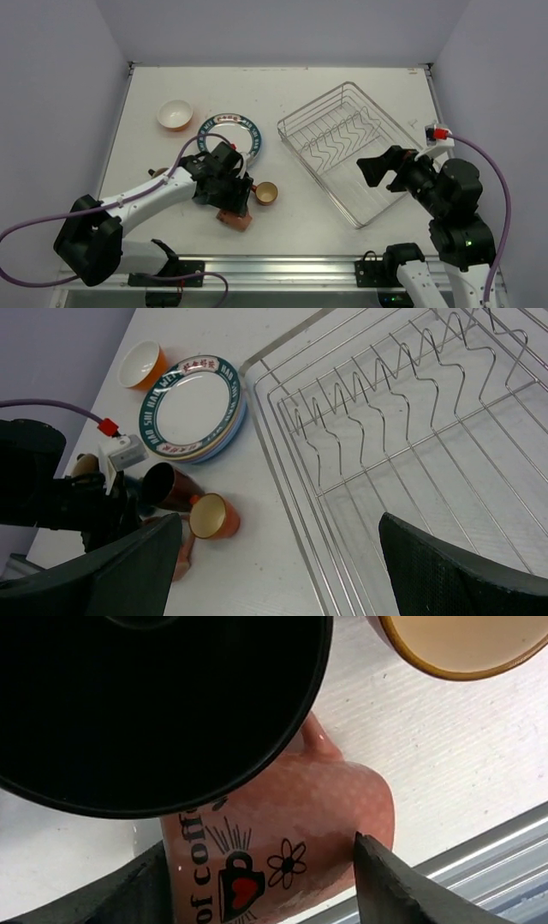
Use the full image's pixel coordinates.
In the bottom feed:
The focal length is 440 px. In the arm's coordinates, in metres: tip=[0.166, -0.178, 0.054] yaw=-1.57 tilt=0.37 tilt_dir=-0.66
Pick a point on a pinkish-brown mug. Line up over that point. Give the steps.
Pinkish-brown mug: at (284, 828)
Spot straight below the gripper: (266, 858)
Error right in the image ≈ 0.003 m
Error up in the image ≈ 0.020 m
Image right, in the arm's axes = (cos(yaw), sin(yaw)) = (cos(-1.57), sin(-1.57)) = (0.001, -1.000)
Image up, in the arm's axes = (-sin(yaw), cos(yaw)) = (1.000, 0.001)
Move = error right * image right + error up * image up = 0.003 * (0.001, -1.000) + 0.020 * (1.000, 0.001) = (0.020, -0.003) m
Goal = tip + move = (0.166, -0.178) + (0.020, -0.003) = (0.186, -0.181) m
Distance to move = sqrt(0.020^2 + (-0.003)^2) = 0.02022 m
Already lined up (within 0.02 m)? 0.02022 >= 0.02, so no
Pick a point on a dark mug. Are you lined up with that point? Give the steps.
Dark mug: at (125, 647)
Spot straight below the gripper: (266, 858)
Error right in the image ≈ -0.036 m
Error up in the image ≈ 0.064 m
Image right, in the arm's axes = (cos(yaw), sin(yaw)) = (cos(-1.57), sin(-1.57)) = (0.001, -1.000)
Image up, in the arm's axes = (-sin(yaw), cos(yaw)) = (1.000, 0.001)
Move = error right * image right + error up * image up = -0.036 * (0.001, -1.000) + 0.064 * (1.000, 0.001) = (0.064, 0.036) m
Goal = tip + move = (0.166, -0.178) + (0.064, 0.036) = (0.230, -0.142) m
Distance to move = sqrt(0.064^2 + 0.036^2) = 0.073 m
Lined up (within 0.02 m)? 0.073 >= 0.02, so no
